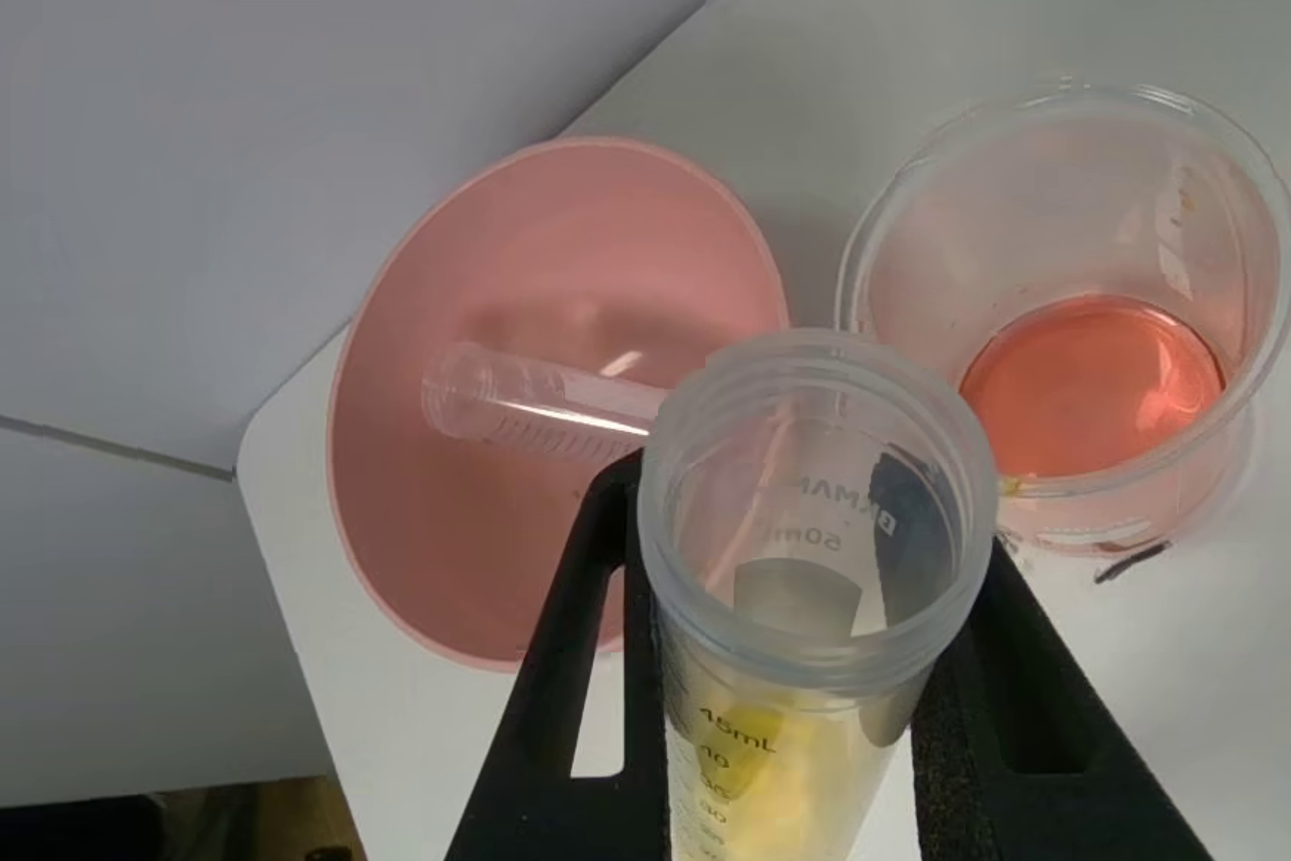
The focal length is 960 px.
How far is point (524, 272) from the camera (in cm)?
31.2
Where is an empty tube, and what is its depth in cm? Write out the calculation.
Pixel: (534, 404)
Opposite edges: (528, 453), (550, 362)
Span in the image = sqrt((550 - 528)^2 + (453 - 362)^2) = 94 px
Physical span: about 3.0 cm
Depth = focal length * physical span / span in the image = 960 * 3.0 / 94 = 30.6 cm
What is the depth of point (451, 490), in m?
0.316
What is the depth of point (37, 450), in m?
0.373
